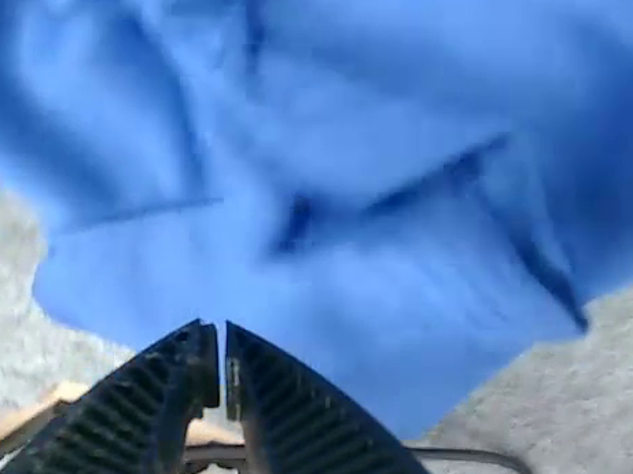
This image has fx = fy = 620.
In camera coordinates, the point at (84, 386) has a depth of 194 millimetres.
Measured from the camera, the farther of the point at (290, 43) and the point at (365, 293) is the point at (365, 293).
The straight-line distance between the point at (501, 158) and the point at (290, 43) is 54 millimetres.
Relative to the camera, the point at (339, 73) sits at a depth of 133 millimetres.
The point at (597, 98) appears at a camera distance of 136 millimetres.
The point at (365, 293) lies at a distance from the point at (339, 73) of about 60 millimetres.
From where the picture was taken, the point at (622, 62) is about 131 millimetres away.
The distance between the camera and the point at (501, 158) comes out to 145 millimetres.
